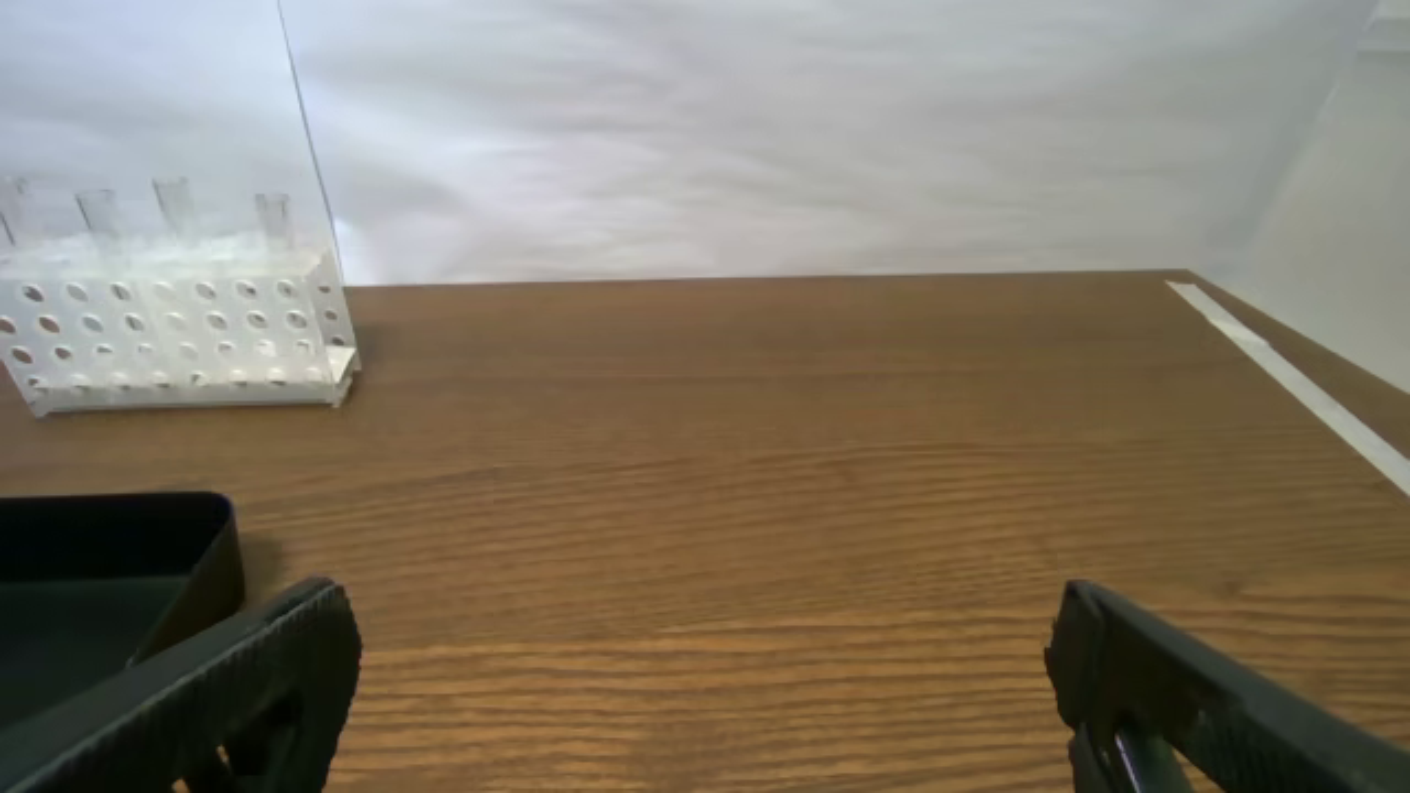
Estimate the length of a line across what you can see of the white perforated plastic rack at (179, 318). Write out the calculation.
Actual size ~ 14.1 cm
Opposite edges: (179, 181), (179, 406)
Size in the image = 406 - 181 = 225 px
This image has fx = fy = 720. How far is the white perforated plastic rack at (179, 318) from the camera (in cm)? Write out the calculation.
Distance = focal length * actual size / size in the image = 720 * 14.1 / 225 = 45.1 cm
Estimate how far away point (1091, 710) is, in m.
0.09
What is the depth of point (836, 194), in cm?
61.1
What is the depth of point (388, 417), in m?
0.44
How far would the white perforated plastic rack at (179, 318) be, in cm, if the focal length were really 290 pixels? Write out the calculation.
Distance = focal length * actual size / size in the image = 290 * 14.1 / 225 = 18.2 cm
